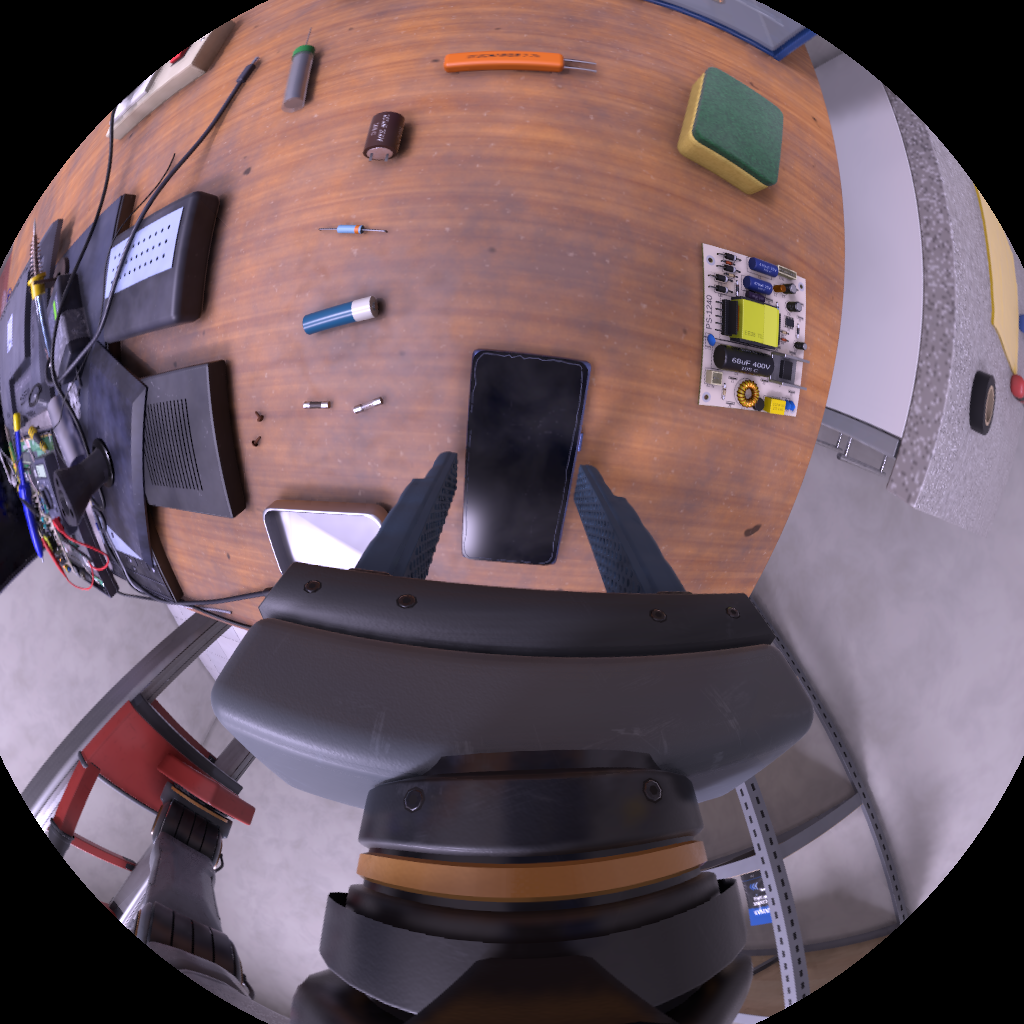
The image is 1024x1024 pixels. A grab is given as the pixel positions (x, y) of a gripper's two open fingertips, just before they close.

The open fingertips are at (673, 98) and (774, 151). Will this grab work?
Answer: Yes

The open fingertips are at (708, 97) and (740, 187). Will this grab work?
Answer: No

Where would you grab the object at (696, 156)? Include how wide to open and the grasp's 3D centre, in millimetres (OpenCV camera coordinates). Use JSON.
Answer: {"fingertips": [[671, 108], [768, 191]], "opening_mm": 89, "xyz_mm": [144, -248, 102]}

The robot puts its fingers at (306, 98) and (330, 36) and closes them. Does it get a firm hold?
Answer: No

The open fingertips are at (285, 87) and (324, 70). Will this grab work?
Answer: Yes

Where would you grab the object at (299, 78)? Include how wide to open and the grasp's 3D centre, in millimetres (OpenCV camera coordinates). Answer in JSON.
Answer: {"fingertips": [[276, 89], [334, 64]], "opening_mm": 53, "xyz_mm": [-160, -334, 60]}

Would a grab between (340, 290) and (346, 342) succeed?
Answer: Yes

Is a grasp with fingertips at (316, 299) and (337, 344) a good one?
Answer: Yes

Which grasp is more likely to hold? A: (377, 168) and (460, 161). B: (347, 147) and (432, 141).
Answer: B

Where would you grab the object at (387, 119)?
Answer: [[357, 147], [419, 140]]

